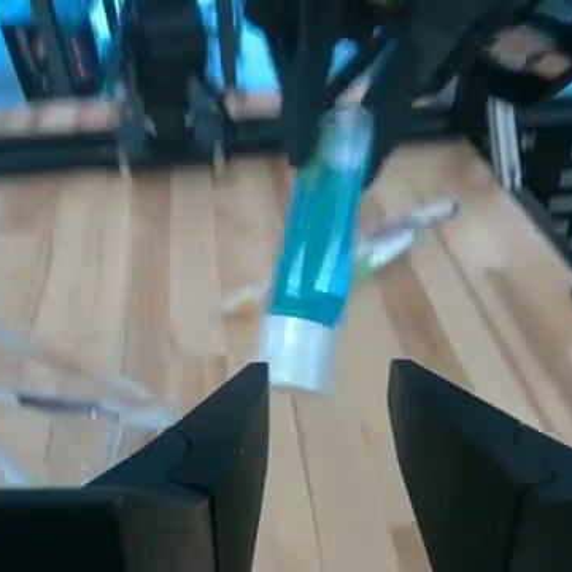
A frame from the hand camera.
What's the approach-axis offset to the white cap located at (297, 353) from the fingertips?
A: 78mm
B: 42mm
B
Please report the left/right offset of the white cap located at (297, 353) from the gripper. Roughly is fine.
7mm left.
